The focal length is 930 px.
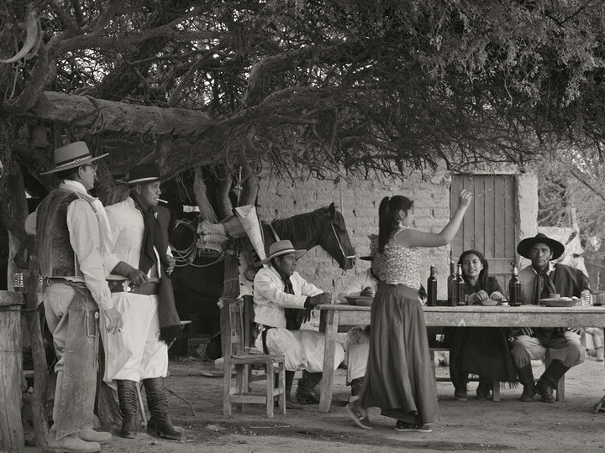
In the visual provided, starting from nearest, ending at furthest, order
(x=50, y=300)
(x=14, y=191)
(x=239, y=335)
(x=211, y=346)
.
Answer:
(x=50, y=300)
(x=14, y=191)
(x=239, y=335)
(x=211, y=346)

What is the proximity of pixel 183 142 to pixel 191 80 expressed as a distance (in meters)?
0.69

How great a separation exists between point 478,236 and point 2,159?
27.0 feet

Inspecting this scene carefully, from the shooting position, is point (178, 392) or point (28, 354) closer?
point (28, 354)

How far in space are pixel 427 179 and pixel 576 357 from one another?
3883 millimetres

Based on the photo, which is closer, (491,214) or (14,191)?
(14,191)

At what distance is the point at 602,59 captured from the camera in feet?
21.2

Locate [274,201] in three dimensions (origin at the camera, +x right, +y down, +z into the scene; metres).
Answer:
(-0.37, -0.33, 12.34)

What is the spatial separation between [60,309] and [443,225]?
749cm

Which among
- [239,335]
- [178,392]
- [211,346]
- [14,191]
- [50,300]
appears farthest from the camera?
[211,346]

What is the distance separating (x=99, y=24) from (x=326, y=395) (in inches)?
156

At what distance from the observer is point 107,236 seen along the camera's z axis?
19.0ft

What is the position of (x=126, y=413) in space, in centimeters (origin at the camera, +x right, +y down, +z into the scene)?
(-121, 129, 642)

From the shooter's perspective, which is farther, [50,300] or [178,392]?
[178,392]

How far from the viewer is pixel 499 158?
11759mm

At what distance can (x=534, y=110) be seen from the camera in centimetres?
755

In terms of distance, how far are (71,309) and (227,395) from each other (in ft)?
8.10

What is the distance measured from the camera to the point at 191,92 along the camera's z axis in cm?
850

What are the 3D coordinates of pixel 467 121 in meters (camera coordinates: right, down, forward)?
(1.53, -0.98, 8.65)

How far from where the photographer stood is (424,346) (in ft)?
23.0

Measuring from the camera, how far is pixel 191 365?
12.4 metres

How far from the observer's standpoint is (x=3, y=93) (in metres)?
5.90

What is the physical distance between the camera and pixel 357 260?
12.0 m
